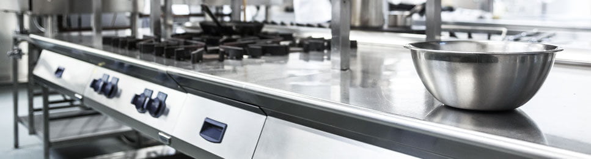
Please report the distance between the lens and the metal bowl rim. 5.4 ft
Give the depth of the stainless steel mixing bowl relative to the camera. 5.5 ft
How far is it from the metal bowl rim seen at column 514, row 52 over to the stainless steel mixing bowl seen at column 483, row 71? 0.2 ft
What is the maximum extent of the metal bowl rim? 1.1 ft
